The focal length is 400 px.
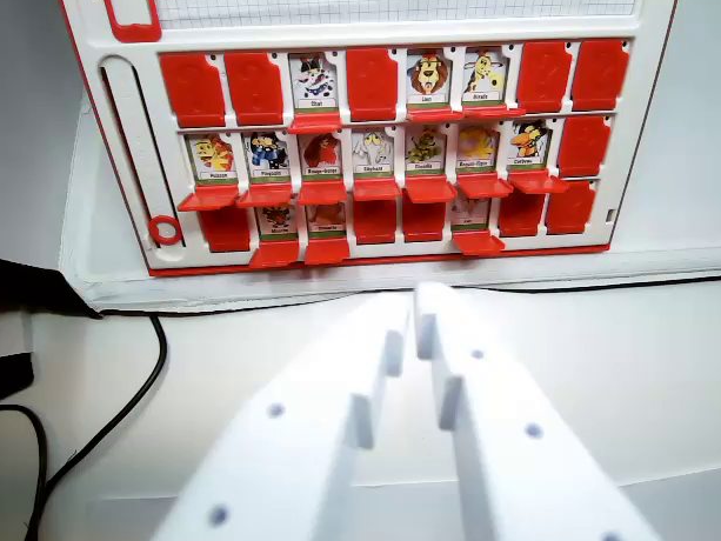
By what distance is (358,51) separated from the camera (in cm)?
21.3

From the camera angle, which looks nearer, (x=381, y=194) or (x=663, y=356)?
(x=381, y=194)

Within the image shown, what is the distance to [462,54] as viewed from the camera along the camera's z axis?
0.22m

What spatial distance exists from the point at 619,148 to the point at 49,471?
403 mm

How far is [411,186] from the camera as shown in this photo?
0.24 meters

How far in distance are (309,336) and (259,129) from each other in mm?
139

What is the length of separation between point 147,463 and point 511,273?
0.876 feet

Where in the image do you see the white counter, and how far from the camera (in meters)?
(648, 374), 0.279 meters

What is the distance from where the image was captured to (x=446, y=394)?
73 millimetres

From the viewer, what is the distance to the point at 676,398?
0.27 m

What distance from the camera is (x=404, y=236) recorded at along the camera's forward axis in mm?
269

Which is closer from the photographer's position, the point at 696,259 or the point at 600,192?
the point at 600,192

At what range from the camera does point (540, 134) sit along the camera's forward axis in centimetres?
24.6

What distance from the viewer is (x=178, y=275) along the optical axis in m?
0.28

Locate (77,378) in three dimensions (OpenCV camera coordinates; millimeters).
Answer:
(-186, 71, 275)

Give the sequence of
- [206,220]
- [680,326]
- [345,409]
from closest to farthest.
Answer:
[345,409] → [206,220] → [680,326]

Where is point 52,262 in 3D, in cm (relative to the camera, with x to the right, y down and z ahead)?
(-20.2, -0.5, 27.2)

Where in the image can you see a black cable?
(137,399)

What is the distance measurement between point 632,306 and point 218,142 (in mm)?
302
